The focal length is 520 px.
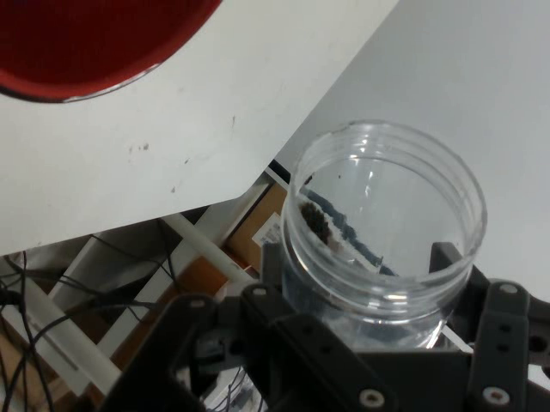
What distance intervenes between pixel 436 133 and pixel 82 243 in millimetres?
1080

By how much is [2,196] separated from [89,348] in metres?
0.50

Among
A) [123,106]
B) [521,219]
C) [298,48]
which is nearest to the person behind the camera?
[123,106]

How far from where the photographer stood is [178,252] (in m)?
1.27

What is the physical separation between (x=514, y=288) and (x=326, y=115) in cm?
98.6

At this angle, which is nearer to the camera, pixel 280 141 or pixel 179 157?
pixel 179 157

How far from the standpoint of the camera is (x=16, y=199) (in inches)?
13.77

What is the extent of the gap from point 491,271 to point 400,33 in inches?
19.92

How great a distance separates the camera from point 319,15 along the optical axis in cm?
54.2

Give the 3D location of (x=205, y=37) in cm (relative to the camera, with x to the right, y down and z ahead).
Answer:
(-5.3, -12.7, 39.4)

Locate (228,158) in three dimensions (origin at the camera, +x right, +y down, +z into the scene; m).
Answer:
(-0.058, -0.058, 0.639)

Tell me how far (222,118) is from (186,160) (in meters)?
0.06

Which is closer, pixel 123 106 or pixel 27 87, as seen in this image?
pixel 27 87

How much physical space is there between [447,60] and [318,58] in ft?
1.51

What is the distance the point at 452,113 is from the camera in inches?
40.02

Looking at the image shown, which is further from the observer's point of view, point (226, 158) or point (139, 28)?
point (226, 158)

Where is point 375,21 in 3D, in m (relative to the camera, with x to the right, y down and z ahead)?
(0.138, -0.255, 0.722)

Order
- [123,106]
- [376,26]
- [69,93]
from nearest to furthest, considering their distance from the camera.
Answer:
[69,93] < [123,106] < [376,26]

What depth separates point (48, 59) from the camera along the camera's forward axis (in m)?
0.21

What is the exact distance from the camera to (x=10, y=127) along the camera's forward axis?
0.972ft

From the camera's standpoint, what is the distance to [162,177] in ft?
1.70

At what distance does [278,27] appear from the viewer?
48.3cm

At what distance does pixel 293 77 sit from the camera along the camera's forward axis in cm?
61.6
